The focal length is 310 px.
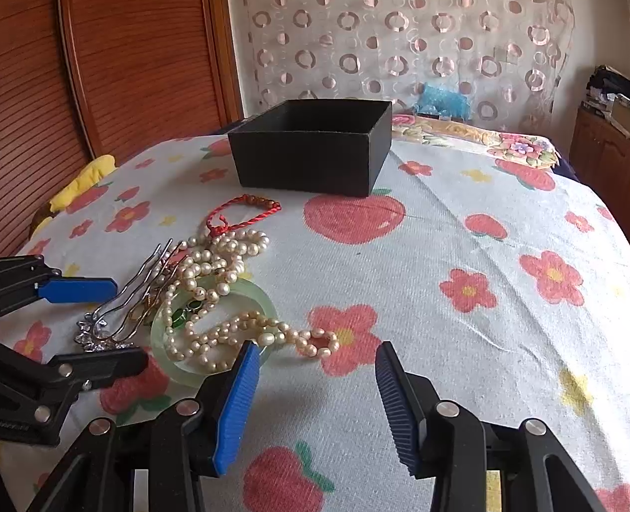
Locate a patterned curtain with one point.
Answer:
[394,28]

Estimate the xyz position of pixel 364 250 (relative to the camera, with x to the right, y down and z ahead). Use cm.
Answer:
(3.2, -0.4, 20.1)

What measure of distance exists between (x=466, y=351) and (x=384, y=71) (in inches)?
83.25

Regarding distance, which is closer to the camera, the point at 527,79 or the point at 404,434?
the point at 404,434

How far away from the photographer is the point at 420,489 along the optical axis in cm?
8.9

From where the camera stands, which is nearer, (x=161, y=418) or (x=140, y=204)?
(x=161, y=418)

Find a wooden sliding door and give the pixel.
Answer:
[70,63]

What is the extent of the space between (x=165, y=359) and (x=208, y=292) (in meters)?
0.046

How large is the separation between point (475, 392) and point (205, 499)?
0.129 metres

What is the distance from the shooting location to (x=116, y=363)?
0.123 m

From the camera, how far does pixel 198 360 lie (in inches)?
5.65

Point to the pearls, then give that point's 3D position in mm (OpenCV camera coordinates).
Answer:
(240, 327), at (-40, 38, 158)

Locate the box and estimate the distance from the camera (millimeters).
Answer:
(314,148), 235 millimeters

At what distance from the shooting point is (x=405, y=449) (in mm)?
70

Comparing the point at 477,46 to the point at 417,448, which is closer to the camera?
the point at 417,448

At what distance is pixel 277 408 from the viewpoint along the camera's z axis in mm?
124

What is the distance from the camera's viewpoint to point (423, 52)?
1589mm

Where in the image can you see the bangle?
[264, 302]

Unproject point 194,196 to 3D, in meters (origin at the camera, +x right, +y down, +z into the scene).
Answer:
(-0.121, -0.061, 0.289)

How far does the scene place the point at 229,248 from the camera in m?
0.201

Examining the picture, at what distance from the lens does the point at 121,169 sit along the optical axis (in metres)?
0.412

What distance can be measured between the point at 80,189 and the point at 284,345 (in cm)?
68.8
